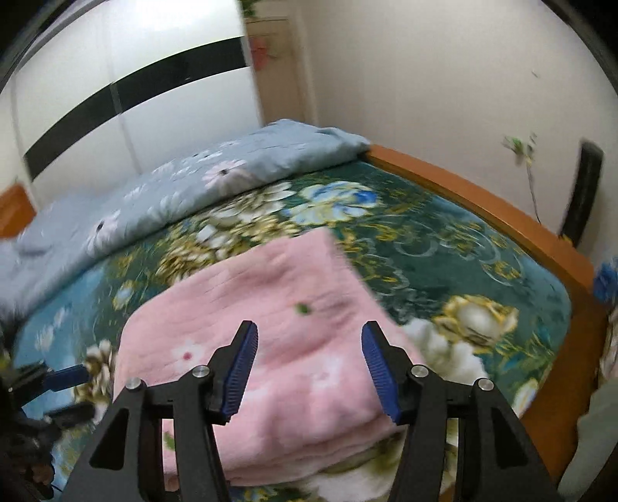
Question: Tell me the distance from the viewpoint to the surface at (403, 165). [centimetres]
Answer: approx. 57.3 centimeters

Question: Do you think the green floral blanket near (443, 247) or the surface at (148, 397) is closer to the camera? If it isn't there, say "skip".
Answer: the surface at (148, 397)

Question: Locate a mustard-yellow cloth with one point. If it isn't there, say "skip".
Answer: skip

